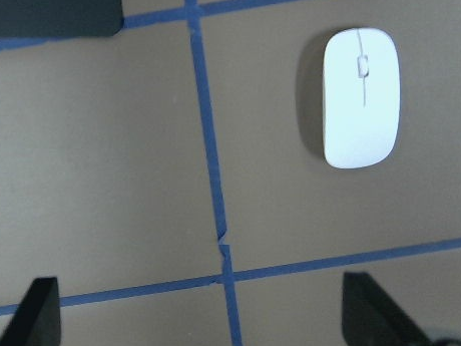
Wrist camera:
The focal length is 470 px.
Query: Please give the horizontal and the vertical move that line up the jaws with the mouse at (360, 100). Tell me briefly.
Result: Approximately 0.138 m to the right and 0.047 m up.
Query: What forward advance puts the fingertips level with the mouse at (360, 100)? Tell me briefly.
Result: 0.203 m in the pointing direction.
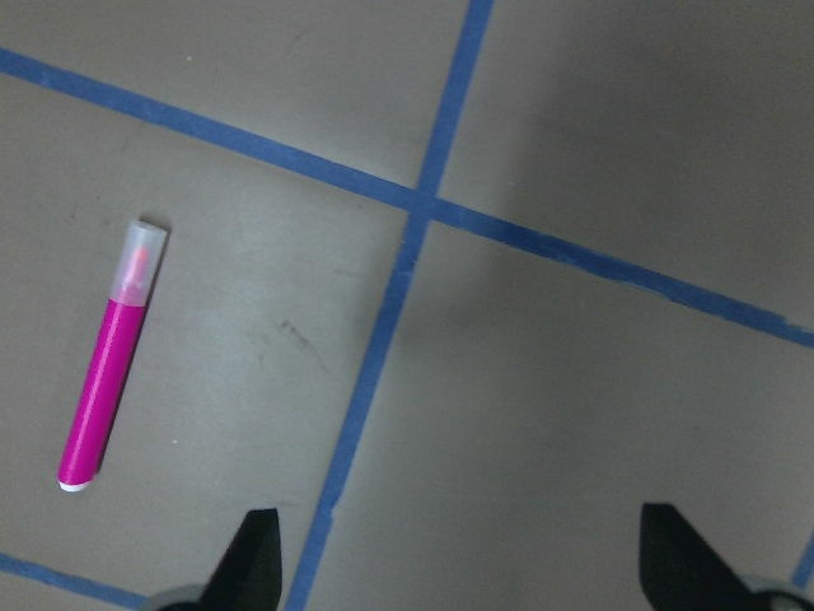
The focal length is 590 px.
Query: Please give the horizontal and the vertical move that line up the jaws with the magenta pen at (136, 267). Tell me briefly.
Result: Approximately 0.142 m to the left and 0.063 m up.
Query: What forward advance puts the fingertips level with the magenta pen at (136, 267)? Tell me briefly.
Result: 0.125 m in the pointing direction.
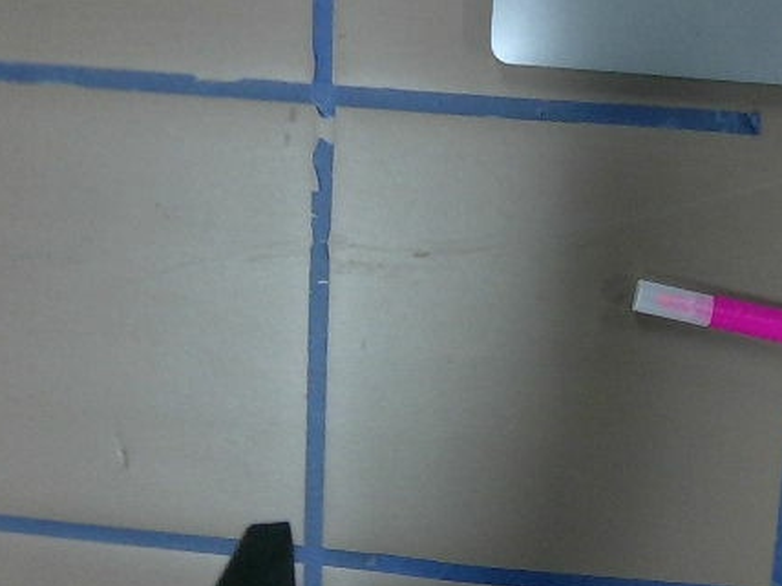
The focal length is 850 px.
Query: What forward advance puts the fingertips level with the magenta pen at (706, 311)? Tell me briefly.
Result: 0.241 m in the pointing direction.
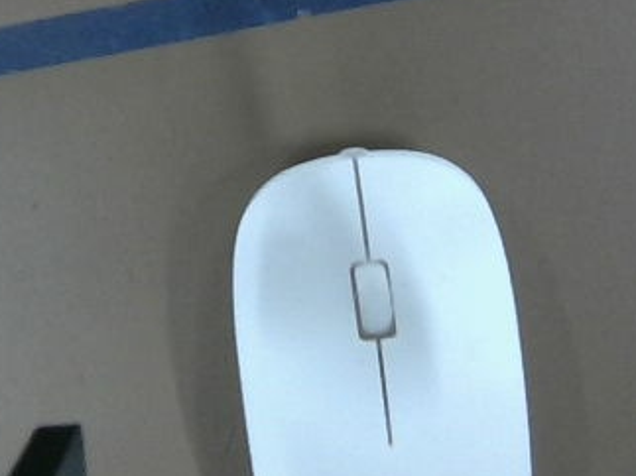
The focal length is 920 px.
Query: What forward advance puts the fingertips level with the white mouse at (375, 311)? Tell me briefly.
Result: 0.024 m in the pointing direction.
